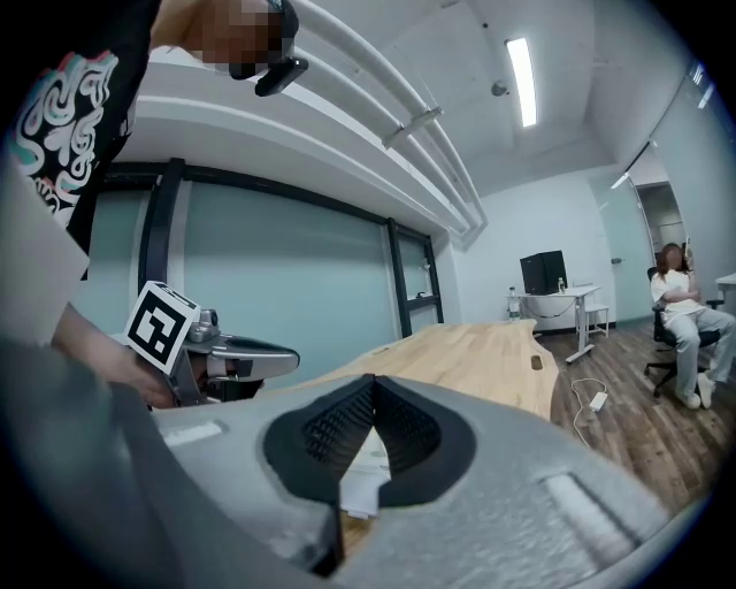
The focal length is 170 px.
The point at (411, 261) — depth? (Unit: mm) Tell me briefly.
About 2072 mm from the camera.
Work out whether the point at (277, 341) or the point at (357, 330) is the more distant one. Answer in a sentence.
The point at (357, 330) is farther.
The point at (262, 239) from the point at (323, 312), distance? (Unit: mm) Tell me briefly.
589 mm
